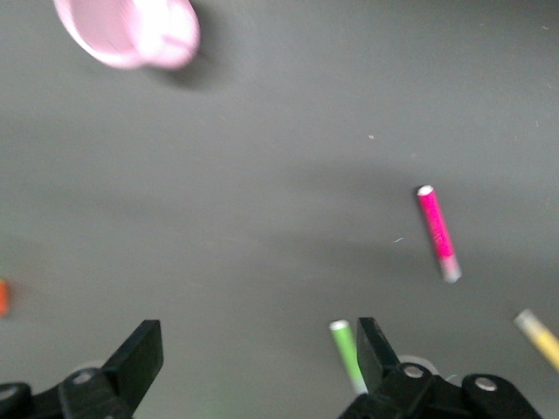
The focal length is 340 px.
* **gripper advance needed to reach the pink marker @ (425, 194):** 24 cm
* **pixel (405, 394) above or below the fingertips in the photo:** below
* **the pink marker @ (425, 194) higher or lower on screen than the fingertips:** higher
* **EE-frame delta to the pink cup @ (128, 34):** left 15 cm, up 24 cm and forward 22 cm
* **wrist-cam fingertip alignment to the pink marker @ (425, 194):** right 18 cm and up 6 cm
